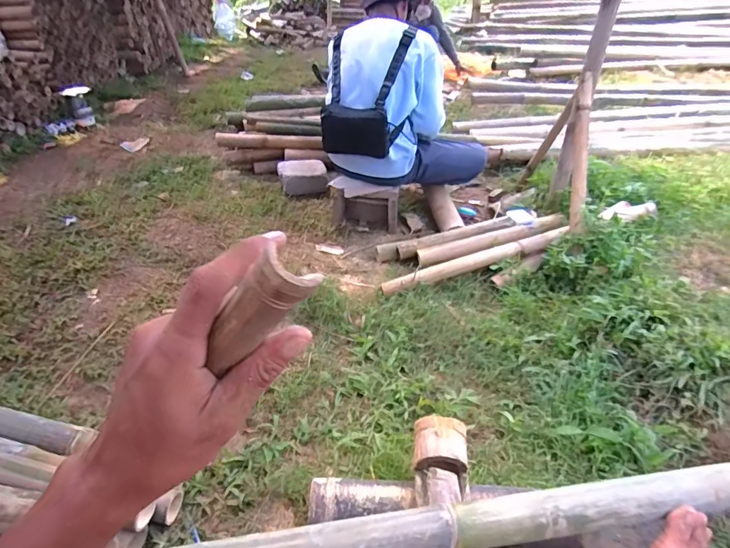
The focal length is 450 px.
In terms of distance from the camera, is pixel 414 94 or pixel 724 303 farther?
pixel 414 94

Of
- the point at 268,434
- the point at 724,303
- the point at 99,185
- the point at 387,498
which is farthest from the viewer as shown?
the point at 99,185

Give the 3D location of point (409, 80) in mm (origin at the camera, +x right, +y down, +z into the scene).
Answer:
(154, -666, 1549)

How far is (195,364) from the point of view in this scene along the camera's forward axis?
0.242 metres

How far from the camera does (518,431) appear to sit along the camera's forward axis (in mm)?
959

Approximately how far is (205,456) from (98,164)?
247.2 centimetres

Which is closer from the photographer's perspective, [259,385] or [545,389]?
[259,385]

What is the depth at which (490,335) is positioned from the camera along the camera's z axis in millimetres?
1210

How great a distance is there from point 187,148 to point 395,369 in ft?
6.571

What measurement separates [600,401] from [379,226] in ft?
3.680

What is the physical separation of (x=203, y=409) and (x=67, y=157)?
2588 millimetres

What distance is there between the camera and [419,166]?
170.8 cm

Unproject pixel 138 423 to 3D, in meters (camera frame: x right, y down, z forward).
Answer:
(-0.122, 0.080, 0.243)

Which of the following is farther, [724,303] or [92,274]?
[92,274]

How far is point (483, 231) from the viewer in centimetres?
151.0

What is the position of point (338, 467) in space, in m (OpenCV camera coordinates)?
(-0.053, 0.385, 0.899)

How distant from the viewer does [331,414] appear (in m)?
1.019

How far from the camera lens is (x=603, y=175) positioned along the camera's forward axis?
1.724 metres

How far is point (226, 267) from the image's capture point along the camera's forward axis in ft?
0.783

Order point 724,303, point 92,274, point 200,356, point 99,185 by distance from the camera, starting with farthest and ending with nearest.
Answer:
point 99,185 → point 92,274 → point 724,303 → point 200,356

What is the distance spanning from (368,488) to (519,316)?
2.292ft

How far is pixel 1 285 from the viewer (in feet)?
4.611

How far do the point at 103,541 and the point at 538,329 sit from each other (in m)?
1.134
